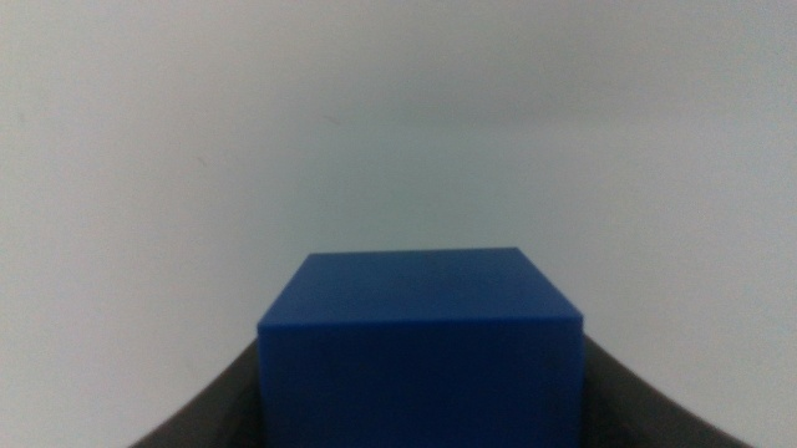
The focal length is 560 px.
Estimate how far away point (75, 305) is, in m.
0.230
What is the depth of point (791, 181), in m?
0.242
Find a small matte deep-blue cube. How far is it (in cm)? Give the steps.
Pixel: (421, 341)
Endpoints: (258, 348), (582, 348)
Apparent size = 582 - 258 = 324 px
Real size ≈ 5.5 cm
Depth = focal length * real size / apparent size = 560 * 5.5 / 324 = 9.5 cm
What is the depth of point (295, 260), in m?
0.233
